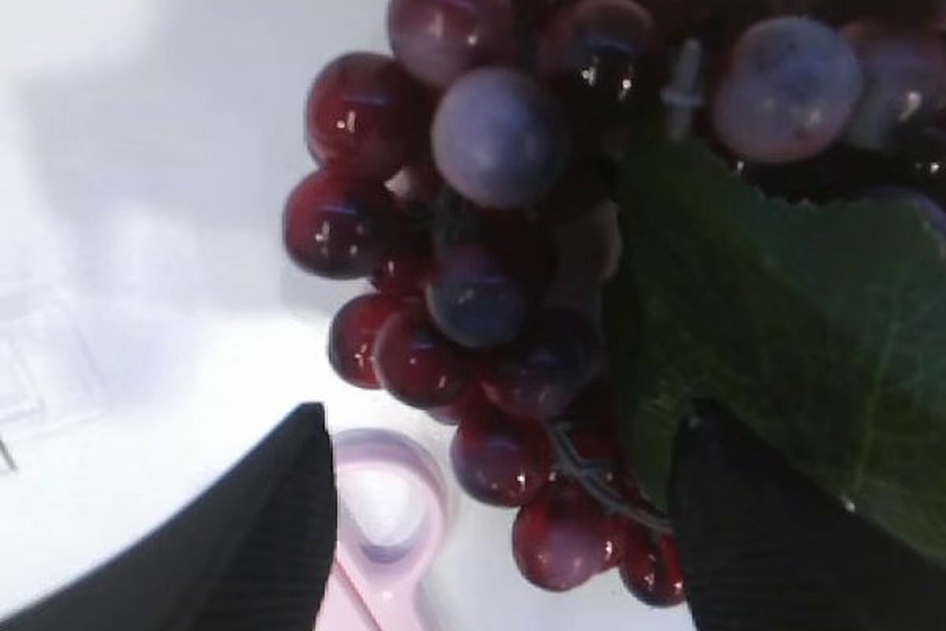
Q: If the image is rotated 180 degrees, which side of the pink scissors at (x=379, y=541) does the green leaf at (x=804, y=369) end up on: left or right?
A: Left.
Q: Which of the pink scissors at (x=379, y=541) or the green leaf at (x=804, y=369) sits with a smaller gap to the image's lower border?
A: The pink scissors.
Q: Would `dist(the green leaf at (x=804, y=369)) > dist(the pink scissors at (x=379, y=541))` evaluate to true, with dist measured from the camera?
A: No.
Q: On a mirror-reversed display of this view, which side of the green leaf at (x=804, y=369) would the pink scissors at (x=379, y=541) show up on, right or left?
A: Right.
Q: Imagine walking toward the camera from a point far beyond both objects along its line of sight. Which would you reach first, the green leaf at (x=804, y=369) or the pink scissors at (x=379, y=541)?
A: The pink scissors.
